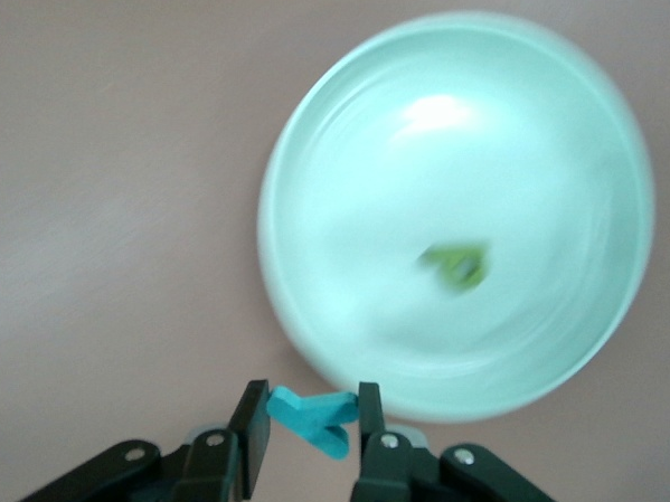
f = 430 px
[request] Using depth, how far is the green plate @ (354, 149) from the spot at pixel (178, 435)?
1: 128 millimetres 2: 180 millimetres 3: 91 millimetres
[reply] 2
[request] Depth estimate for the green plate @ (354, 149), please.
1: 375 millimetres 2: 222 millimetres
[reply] 2
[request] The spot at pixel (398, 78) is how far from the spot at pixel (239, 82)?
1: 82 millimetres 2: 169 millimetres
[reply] 1
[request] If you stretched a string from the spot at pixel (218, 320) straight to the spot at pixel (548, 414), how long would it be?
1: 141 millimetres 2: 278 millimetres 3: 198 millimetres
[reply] 3
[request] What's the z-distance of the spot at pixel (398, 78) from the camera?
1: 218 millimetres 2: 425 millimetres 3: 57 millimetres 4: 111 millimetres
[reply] 1
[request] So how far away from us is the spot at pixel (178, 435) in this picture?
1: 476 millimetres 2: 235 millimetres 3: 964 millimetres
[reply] 2
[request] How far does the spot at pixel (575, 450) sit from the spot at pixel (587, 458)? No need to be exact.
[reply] 10 millimetres
